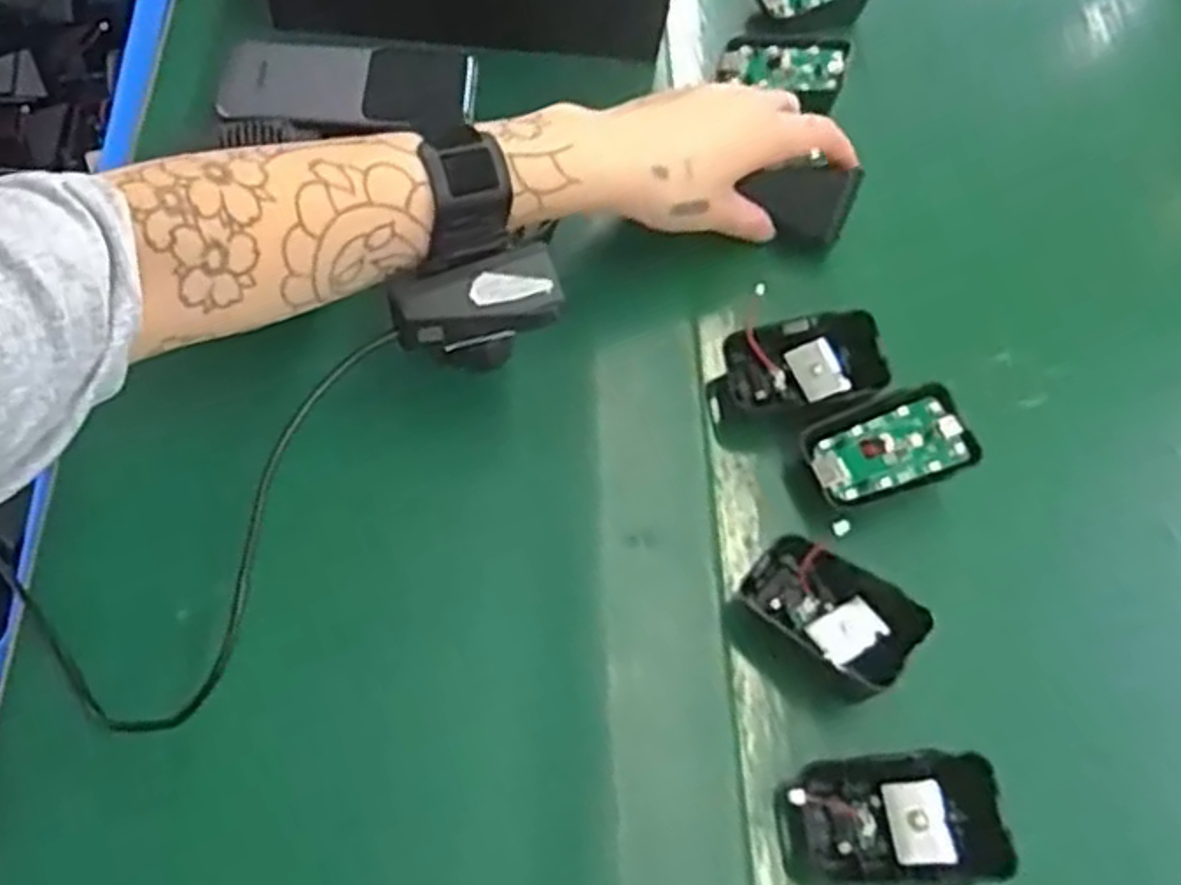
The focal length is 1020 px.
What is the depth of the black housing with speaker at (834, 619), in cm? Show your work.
Edges: (756, 560), (904, 670)
True size: about 7.5 cm
Size in pixels = sqrt((904 - 756)^2 + (670 - 560)^2) = 184 px
Distance from the camera = focal length * true size / size in pixels = 1020 * 7.5 / 184 = 41.6 cm
